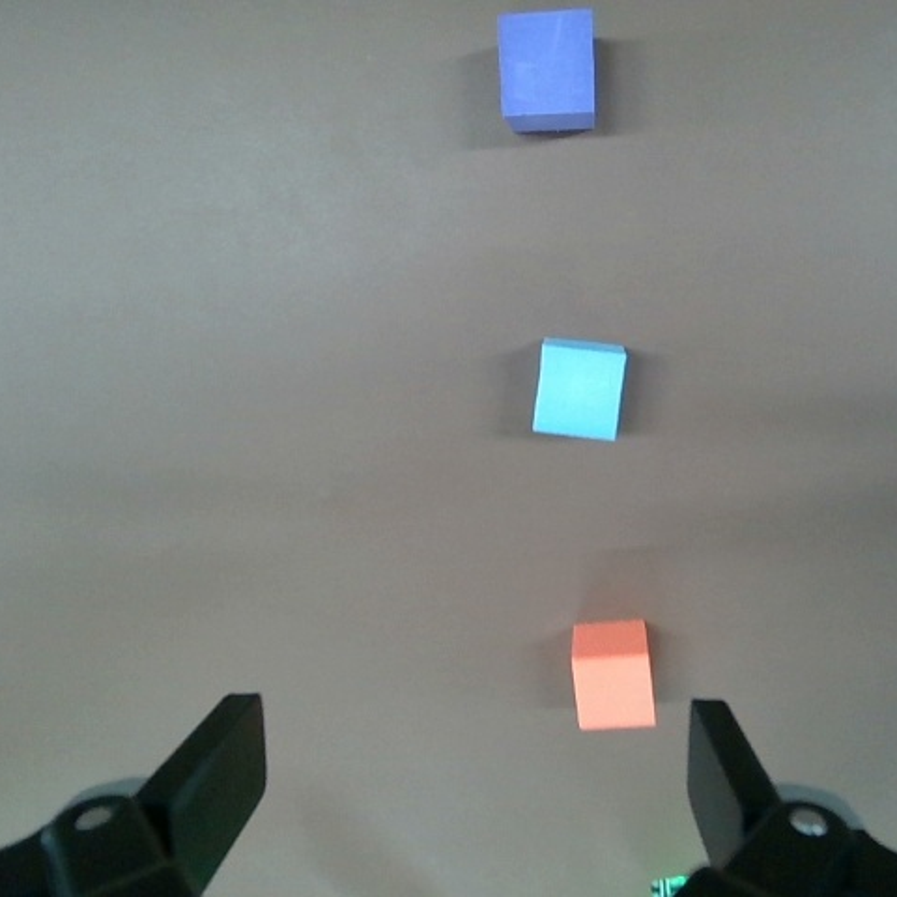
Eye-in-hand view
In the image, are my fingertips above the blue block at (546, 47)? No
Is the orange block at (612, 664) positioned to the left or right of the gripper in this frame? right
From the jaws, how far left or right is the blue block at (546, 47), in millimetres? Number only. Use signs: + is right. 23
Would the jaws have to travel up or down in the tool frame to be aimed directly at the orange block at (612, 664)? down
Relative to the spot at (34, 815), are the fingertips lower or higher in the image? Higher
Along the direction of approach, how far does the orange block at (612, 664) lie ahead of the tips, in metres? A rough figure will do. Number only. 0.39
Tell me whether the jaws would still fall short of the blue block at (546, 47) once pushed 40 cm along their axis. No
